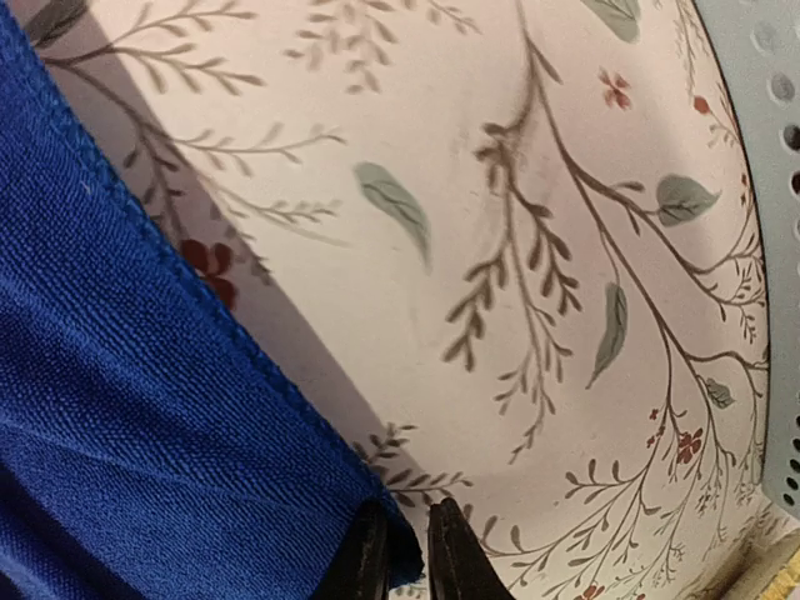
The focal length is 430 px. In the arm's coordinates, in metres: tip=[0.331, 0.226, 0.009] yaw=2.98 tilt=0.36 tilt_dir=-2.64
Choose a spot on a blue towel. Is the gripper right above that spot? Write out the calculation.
Blue towel: pixel (170, 471)
Spot straight below the gripper: (404, 508)
Error right in the picture ≈ -0.050 m
Error up in the picture ≈ 0.022 m
Picture right, in the arm's axes = (cos(yaw), sin(yaw)) = (cos(2.98), sin(2.98)) = (-0.987, 0.161)
Picture up, in the arm's axes = (-sin(yaw), cos(yaw)) = (-0.161, -0.987)
Move = error right × picture right + error up × picture up = -0.050 × (-0.987, 0.161) + 0.022 × (-0.161, -0.987) = (0.046, -0.030) m
New position = tip + move = (0.331, 0.226) + (0.046, -0.030) = (0.377, 0.196) m
Length of the move = √(0.046² + (-0.030)²) = 0.055 m
Lined up (within 0.02 m)? 0.055 ≥ 0.02, so no
